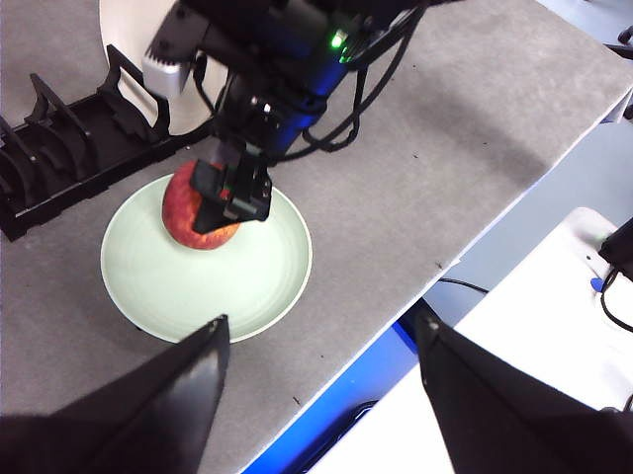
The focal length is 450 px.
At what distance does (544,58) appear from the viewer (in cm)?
74.9

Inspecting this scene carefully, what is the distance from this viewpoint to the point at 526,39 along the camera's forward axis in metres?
0.771

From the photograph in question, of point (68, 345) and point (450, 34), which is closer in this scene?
point (68, 345)

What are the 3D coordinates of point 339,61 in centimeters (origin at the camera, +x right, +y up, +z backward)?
(1.0, 10.9, -27.8)

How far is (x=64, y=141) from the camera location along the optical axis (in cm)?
47.5

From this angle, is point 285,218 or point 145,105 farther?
point 145,105

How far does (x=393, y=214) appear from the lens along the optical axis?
53.4 centimetres

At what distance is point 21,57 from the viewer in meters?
0.564

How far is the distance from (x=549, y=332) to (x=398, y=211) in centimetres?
21.3

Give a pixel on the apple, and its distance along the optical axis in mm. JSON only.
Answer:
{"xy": [189, 212], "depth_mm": 408}

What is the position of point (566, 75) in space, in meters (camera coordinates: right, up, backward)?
(0.395, 0.265, -0.737)

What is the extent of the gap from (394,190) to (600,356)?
293 millimetres

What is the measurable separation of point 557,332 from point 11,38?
0.759 metres

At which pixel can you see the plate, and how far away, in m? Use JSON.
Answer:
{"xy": [258, 285], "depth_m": 0.450}

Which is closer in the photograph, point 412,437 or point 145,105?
point 412,437

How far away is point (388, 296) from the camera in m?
0.477

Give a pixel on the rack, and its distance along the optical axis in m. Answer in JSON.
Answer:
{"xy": [69, 147], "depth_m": 0.473}

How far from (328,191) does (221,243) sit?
154 mm

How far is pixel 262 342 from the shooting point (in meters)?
0.429

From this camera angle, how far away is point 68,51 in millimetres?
582
